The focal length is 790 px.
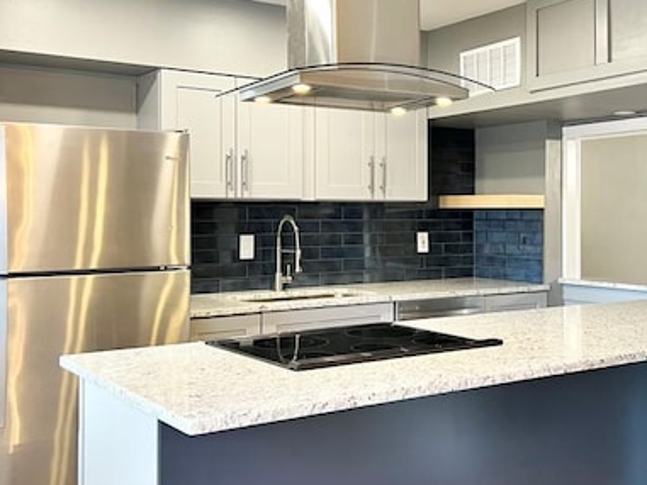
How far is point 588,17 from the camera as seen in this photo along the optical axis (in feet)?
11.4

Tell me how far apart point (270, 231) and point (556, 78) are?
1758 millimetres

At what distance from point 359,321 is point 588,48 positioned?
172 cm

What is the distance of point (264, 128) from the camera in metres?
4.06

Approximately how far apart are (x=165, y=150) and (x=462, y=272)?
2.53 metres

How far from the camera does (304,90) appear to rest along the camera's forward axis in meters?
2.51

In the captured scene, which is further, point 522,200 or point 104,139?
point 522,200

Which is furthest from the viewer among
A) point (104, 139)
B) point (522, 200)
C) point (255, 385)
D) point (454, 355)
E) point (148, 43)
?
point (522, 200)

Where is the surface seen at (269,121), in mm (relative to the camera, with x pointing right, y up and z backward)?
(-276, 623, -4075)

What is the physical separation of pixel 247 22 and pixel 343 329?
6.27ft

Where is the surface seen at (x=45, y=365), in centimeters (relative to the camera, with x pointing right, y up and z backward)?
(-103, -46, -309)

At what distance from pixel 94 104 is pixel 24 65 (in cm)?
36

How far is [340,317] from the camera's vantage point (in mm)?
3943

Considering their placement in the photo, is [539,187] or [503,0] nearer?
[503,0]

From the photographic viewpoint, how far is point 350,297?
13.3 ft

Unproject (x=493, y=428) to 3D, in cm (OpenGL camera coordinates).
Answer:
(53, -58, -247)

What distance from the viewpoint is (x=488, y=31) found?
13.5 feet

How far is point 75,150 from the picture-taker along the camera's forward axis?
3.10 m

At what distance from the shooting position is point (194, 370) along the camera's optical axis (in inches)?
83.8

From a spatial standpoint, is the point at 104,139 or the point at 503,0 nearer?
the point at 104,139

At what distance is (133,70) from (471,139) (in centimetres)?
228

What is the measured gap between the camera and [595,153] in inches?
175

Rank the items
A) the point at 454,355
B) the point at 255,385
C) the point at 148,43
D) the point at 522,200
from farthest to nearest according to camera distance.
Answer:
the point at 522,200 > the point at 148,43 > the point at 454,355 > the point at 255,385
